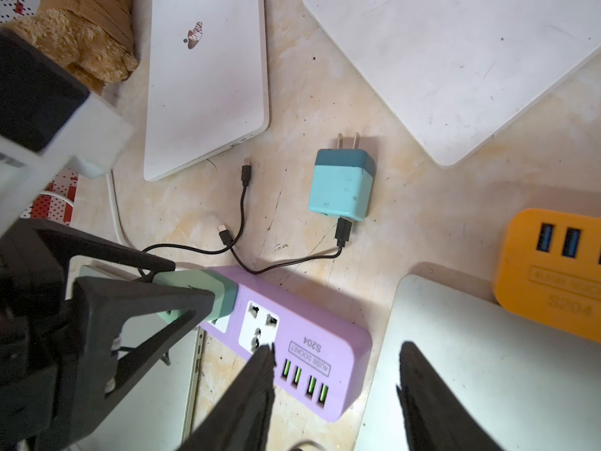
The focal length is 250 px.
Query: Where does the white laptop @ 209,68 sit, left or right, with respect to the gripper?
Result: left
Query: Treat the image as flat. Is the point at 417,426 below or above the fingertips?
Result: below
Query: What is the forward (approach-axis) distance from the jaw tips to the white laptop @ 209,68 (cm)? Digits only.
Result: 27.4
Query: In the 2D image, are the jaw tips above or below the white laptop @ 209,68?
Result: below
